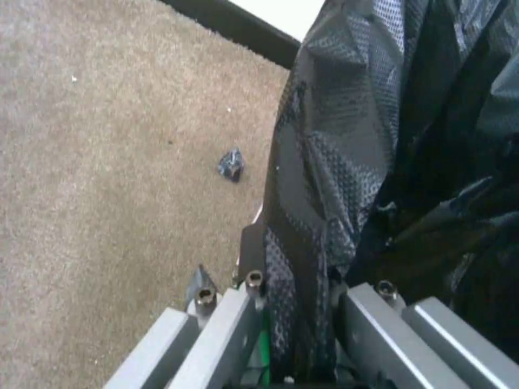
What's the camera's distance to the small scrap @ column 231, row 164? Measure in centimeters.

44.3 cm

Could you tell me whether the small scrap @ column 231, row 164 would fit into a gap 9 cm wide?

Yes

